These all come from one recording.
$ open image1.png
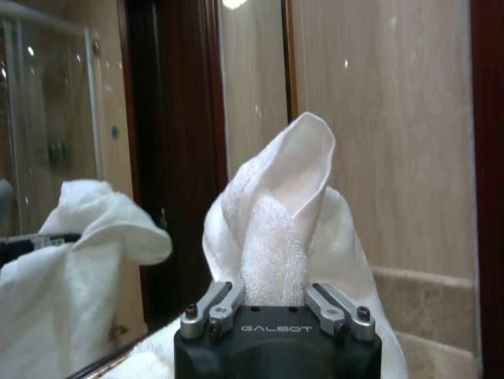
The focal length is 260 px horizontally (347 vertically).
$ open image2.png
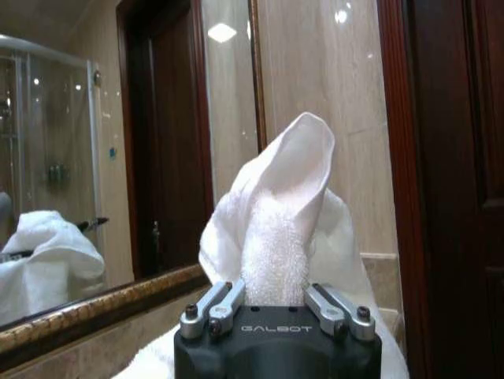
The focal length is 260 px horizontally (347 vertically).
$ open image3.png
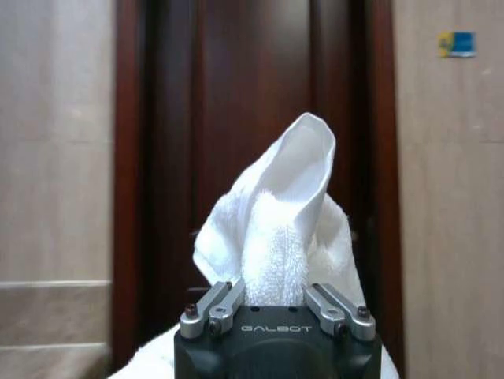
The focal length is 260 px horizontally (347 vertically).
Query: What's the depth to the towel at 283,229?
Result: 19.3 centimetres.
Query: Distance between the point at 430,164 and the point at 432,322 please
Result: 34.3 centimetres.
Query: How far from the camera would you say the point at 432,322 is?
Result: 74.3 centimetres.
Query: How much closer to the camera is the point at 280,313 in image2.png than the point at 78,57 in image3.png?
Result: 56.7 centimetres.
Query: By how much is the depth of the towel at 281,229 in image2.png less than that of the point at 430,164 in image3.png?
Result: 57.2 centimetres.
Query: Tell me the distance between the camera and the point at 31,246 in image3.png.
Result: 67.4 centimetres.
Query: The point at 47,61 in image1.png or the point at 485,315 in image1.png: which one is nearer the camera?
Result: The point at 485,315 in image1.png.
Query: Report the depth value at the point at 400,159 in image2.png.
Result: 69.2 centimetres.
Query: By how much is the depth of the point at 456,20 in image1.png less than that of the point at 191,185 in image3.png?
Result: 23.7 centimetres.
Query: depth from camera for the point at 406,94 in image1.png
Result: 63.1 centimetres.
